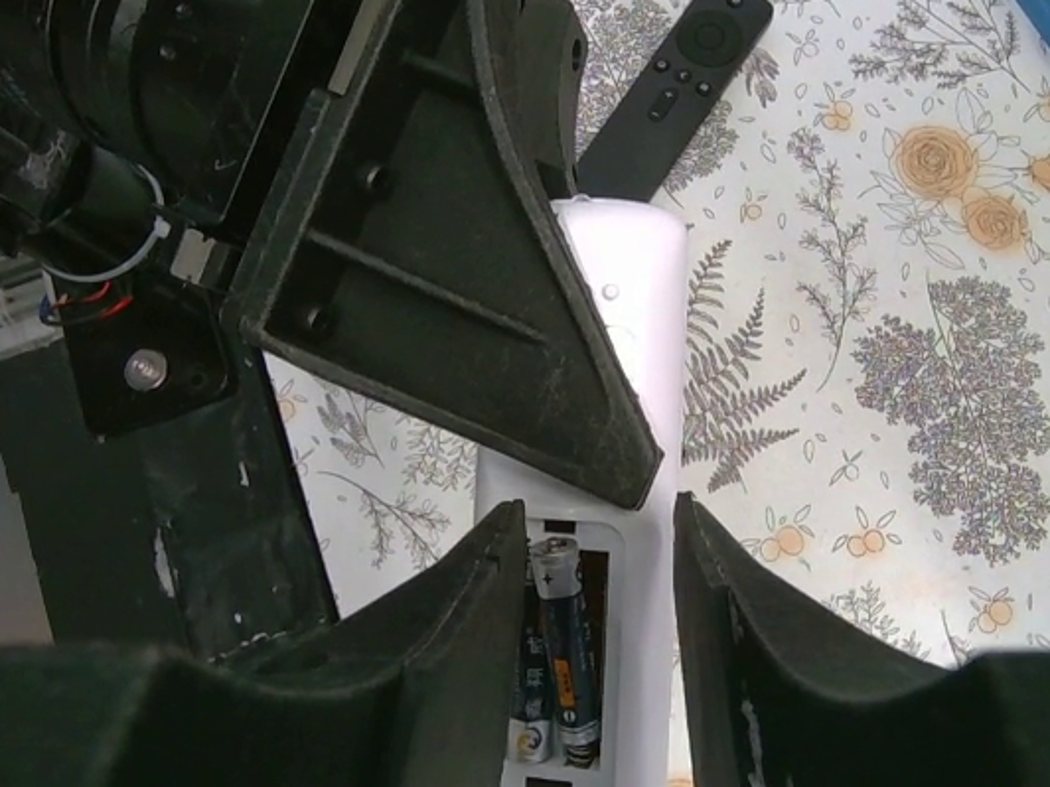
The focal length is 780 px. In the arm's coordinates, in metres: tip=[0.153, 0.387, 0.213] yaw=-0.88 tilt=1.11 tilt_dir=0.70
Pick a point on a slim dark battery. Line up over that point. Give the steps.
Slim dark battery: at (555, 557)
Where the gripper would land: (599, 518)
Offset right in the picture: about -0.009 m
Offset up in the picture: about -0.007 m
Picture right, in the arm's axes = (cos(yaw), sin(yaw)) = (cos(-0.88), sin(-0.88)) = (0.637, -0.771)
Picture up, in the arm's axes = (-sin(yaw), cos(yaw)) = (0.771, 0.637)
Move = offset right * picture right + offset up * picture up = -0.009 * (0.637, -0.771) + (-0.007) * (0.771, 0.637) = (-0.011, 0.002) m
Goal = tip + move = (0.153, 0.387) + (-0.011, 0.002) = (0.142, 0.389) m
Length of the move = sqrt((-0.011)^2 + 0.002^2) = 0.011 m
Lined up before the move (within 0.02 m)? 0.011 < 0.02, so yes
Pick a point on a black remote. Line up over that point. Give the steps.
Black remote: at (642, 139)
Where the gripper would land: (599, 518)
Offset right in the picture: about 0.014 m
Offset up in the picture: about 0.202 m
Picture right, in the arm's axes = (cos(yaw), sin(yaw)) = (cos(-0.88), sin(-0.88)) = (0.637, -0.771)
Picture up, in the arm's axes = (-sin(yaw), cos(yaw)) = (0.771, 0.637)
Move = offset right * picture right + offset up * picture up = 0.014 * (0.637, -0.771) + 0.202 * (0.771, 0.637) = (0.165, 0.118) m
Goal = tip + move = (0.153, 0.387) + (0.165, 0.118) = (0.318, 0.505) m
Length of the move = sqrt(0.165^2 + 0.118^2) = 0.203 m
Lined up before the move (within 0.02 m)? 0.203 >= 0.02, so no
